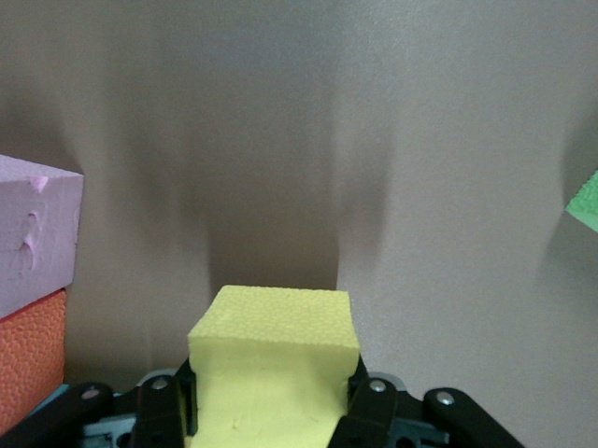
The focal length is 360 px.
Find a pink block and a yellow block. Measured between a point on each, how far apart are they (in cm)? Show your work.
Pink block: pixel (40, 196), depth ≈ 16.3 cm
Yellow block: pixel (275, 350), depth ≈ 11.8 cm
Offset across the image ≈ 12.3 cm
Depth offset = 16.3 − 11.8 = 4.5 cm
Total distance = √(offset across the image² + depth offset²) = √(12.3² + 4.5²) = 13.1 cm
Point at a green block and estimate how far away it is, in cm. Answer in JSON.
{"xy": [582, 205], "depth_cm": 17.5}
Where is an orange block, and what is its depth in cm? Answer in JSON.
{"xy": [32, 333], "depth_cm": 18.1}
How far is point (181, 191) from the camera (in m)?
0.190
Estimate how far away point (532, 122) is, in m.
0.178
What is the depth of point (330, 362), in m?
0.119
